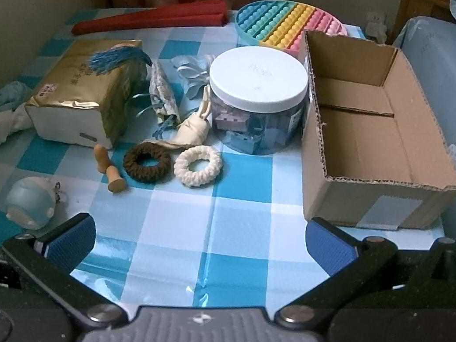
Q: Which way must the jar near column 258, row 85 move to reach the blue tassel near column 102, row 62, left or right?
A: left
Q: which way must the gold tissue pack near column 72, row 103 travel sideways to end up centred in the photo?
A: right
Q: Quick check: is the jar near column 258, row 85 more than 0.2 m wide? (yes/no)
A: No
